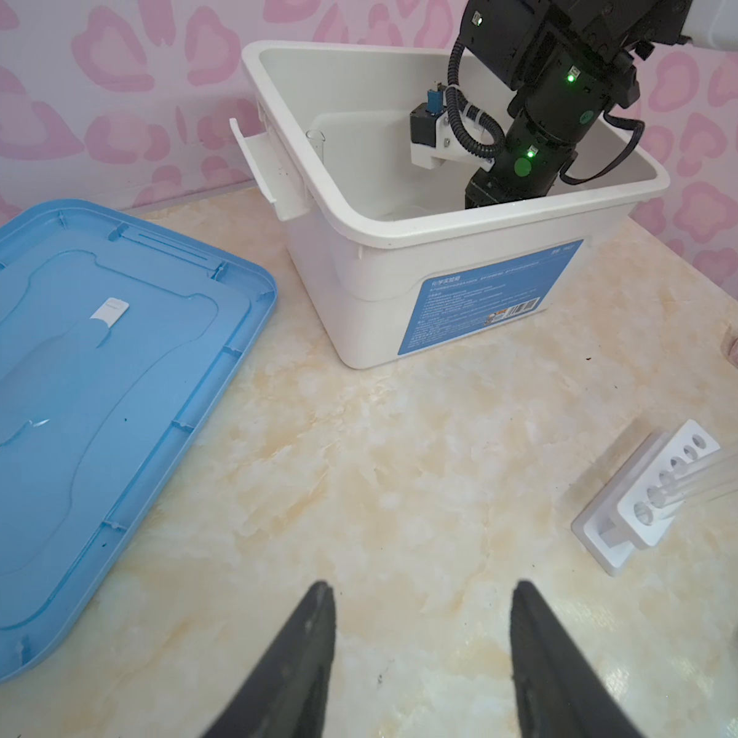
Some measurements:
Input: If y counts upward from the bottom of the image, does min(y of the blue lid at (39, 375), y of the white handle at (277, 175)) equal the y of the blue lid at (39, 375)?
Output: yes
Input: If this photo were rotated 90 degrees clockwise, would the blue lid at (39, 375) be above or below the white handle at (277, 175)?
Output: above
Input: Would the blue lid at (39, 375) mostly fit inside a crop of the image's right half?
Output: no
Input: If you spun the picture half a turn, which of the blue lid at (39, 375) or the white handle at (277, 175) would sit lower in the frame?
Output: the white handle
